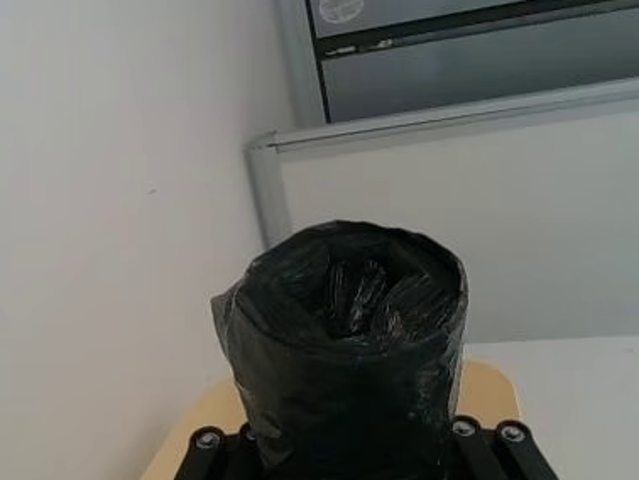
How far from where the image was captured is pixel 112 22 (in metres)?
0.507

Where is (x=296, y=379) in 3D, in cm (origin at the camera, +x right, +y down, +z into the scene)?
(-0.4, 2.3, 10.9)

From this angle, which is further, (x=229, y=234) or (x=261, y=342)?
(x=229, y=234)

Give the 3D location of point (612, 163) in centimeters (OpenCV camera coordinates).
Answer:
(31.0, -8.1, 70.2)

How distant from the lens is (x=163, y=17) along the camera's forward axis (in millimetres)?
589

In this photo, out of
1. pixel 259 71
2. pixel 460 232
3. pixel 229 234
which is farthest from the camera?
pixel 259 71

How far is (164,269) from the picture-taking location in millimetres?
547

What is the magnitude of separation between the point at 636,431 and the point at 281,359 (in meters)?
0.497

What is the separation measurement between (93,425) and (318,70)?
66.8 centimetres

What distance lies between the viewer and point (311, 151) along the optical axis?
74.8cm

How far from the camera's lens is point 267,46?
878mm

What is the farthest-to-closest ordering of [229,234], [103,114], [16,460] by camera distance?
[229,234] > [103,114] > [16,460]

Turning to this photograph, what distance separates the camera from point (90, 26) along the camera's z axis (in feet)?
1.572

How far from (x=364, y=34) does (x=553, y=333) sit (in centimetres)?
48.7

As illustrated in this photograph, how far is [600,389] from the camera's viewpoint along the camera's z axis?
0.579 m

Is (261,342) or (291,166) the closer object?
(261,342)

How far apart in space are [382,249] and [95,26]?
0.421m

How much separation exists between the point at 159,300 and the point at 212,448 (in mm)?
397

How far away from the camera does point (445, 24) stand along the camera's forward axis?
0.936 metres

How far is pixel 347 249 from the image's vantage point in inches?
5.19

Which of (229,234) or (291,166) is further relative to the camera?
(291,166)

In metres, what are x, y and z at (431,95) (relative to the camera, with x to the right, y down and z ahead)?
(0.160, -0.204, 0.960)

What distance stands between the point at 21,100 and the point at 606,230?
1.932 ft
